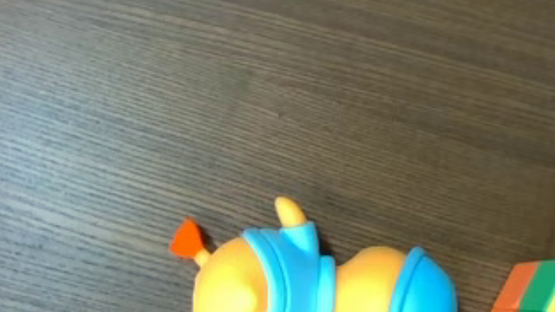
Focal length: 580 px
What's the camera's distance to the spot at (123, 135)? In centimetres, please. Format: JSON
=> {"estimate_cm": 27.4}
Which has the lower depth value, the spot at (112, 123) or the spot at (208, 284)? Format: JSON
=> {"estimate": "spot at (208, 284)"}
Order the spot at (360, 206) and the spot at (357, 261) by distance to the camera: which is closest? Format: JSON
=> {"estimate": "spot at (357, 261)"}
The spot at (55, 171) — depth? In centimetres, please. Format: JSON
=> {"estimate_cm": 26.8}
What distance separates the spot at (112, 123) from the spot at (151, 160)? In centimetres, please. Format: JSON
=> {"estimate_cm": 2.5}
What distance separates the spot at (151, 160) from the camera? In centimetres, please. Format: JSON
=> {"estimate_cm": 27.1}
